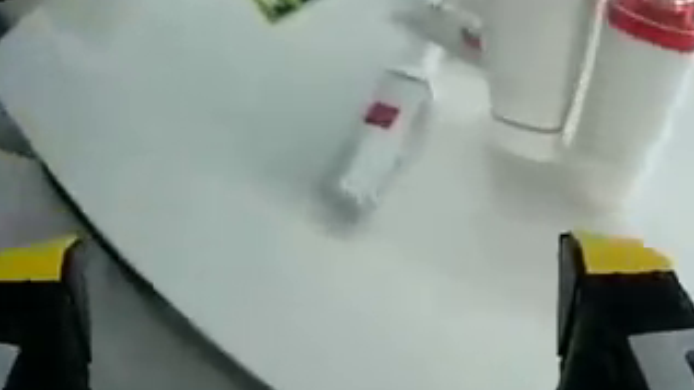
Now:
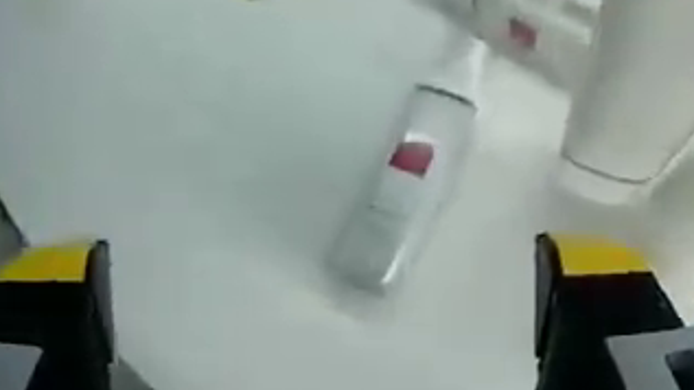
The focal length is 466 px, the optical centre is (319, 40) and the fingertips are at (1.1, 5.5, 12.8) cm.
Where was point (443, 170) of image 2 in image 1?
[405, 125]
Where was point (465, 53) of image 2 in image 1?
[425, 52]
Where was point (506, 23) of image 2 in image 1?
[459, 32]
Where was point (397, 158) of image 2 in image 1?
[369, 118]
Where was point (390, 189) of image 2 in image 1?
[366, 141]
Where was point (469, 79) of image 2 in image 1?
[426, 68]
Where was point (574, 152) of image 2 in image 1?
[499, 110]
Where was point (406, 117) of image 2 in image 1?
[377, 92]
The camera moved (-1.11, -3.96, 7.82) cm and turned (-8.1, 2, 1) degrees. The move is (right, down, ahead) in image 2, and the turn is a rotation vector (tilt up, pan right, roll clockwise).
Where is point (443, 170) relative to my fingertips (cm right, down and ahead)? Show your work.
In image 1: (405, 125)
Lens distortion: small
With the camera's turn undone = (405, 125) rotated by (8.1, -2, -1) degrees = (388, 57)
Disparity in y = 57 - 170 = -113 px
Pixels from centre = 57 - 40 = 17 px
Depth = (focal length * move down - pixels from centre * move ahead) / disparity = (466 * (-3.96) - 17 * 7.82) / (-113) = (-1845.36 - 132.94) / (-113) = -1978.3 / (-113) = 17.5 cm
Right of the camera: about 4.9 cm
Down from the camera: about 5.1 cm
Offset = (right, down, depth) - fingertips = (4.9, 5.1, 17.5) - (1.1, 5.5, 12.8) = (3.8, -0.4, 4.7) cm
Between the fingers? no
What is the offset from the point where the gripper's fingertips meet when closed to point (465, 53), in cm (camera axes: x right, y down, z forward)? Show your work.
In image 1: (425, 52)
Lens distortion: small
With the camera's turn undone = (425, 52) rotated by (8.1, -2, -1) degrees = (408, -16)
Disparity in y = -16 - 53 = -69 px
Pixels from centre = -16 - 40 = -56 px
Depth = (focal length * move down - pixels from centre * move ahead) / disparity = (466 * (-3.96) - (-56) * 7.82) / (-69) = (-1845.36 - (-437.92)) / (-69) = -1407.44 / (-69) = 20.4 cm
Right of the camera: about 6.6 cm
Down from the camera: about 0.6 cm
Offset = (right, down, depth) - fingertips = (6.6, 0.6, 20.4) - (1.1, 5.5, 12.8) = (5.5, -4.9, 7.6) cm
Between the fingers? no
